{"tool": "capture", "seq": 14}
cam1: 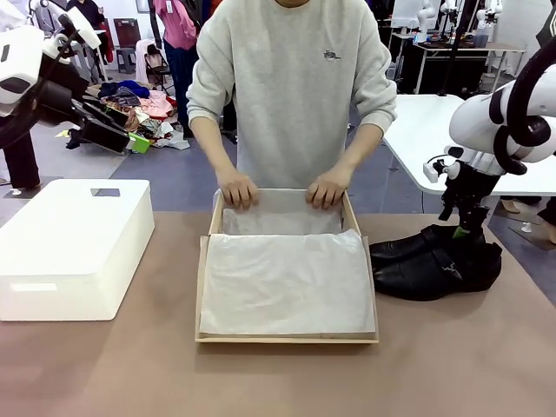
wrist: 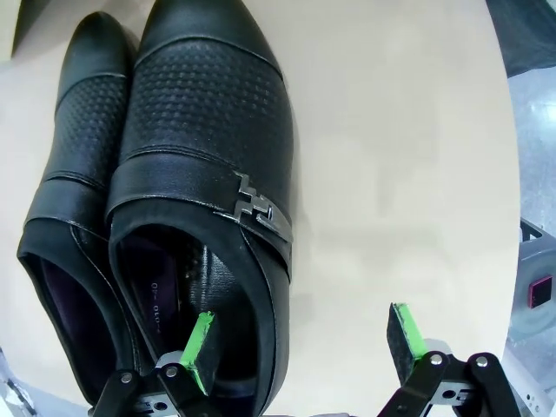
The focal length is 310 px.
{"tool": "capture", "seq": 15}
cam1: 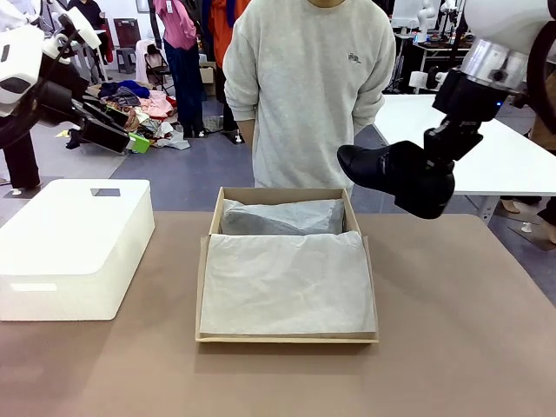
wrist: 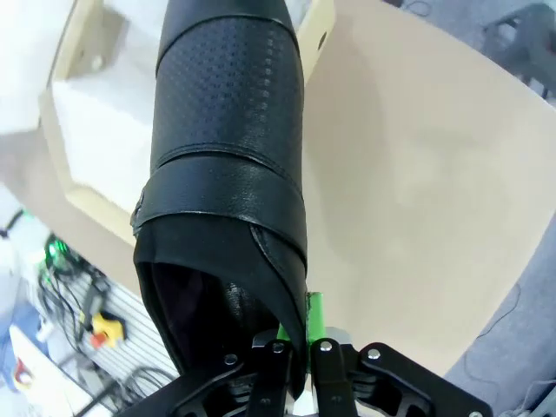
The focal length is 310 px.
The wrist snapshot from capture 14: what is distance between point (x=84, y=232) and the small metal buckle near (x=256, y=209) Around 8.2 cm.
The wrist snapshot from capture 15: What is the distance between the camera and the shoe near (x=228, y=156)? Around 10.2 cm.
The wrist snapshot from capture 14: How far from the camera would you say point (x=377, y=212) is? Around 19.3 cm.
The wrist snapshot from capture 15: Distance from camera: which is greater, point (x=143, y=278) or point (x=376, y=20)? Point (x=376, y=20).
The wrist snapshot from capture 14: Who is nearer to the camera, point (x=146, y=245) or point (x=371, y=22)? Point (x=146, y=245).
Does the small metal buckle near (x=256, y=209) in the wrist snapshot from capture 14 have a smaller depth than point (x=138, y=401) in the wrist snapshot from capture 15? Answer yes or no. Yes.
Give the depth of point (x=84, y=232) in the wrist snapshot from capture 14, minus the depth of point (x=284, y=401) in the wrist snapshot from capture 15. 5.2 cm.
